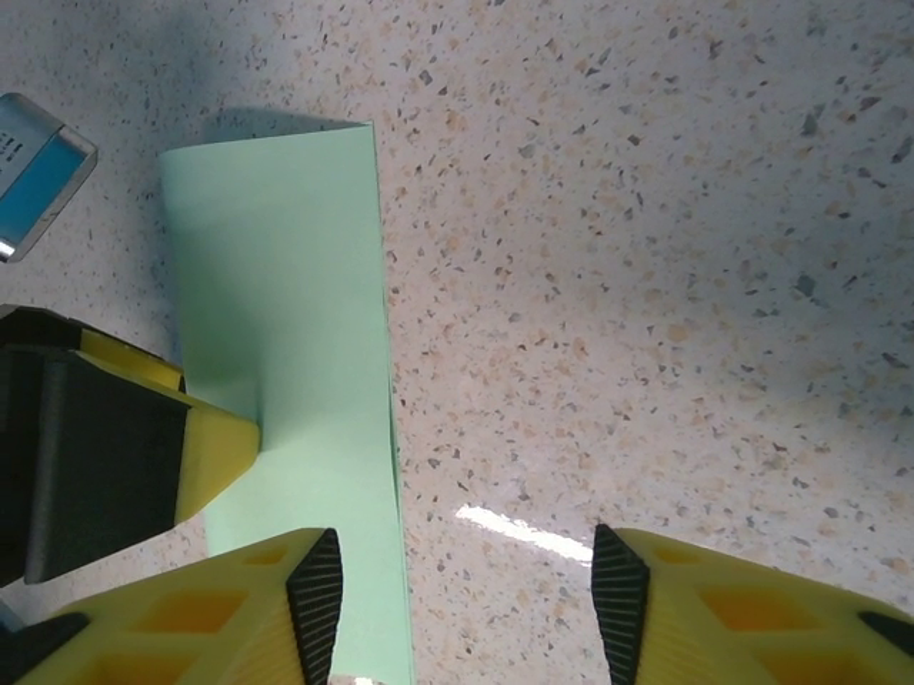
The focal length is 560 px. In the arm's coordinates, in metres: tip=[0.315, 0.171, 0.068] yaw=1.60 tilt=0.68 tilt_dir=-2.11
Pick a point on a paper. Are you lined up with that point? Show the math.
Paper: at (274, 217)
Going straight down, the gripper lands at: (599, 459)
Error right in the image ≈ -0.121 m
Error up in the image ≈ 0.070 m
Image right, in the arm's axes = (cos(yaw), sin(yaw)) = (cos(1.60), sin(1.60)) = (-0.029, 1.000)
Image up, in the arm's axes = (-sin(yaw), cos(yaw)) = (-1.000, -0.029)
Move = error right × image right + error up × image up = -0.121 × (-0.029, 1.000) + 0.070 × (-1.000, -0.029) = (-0.066, -0.123) m
Goal = tip + move = (0.315, 0.171) + (-0.066, -0.123) = (0.249, 0.048) m
Distance to move = √((-0.066)² + (-0.123)²) = 0.140 m
Lined up (within 0.02 m)? 0.140 ≥ 0.02, so no
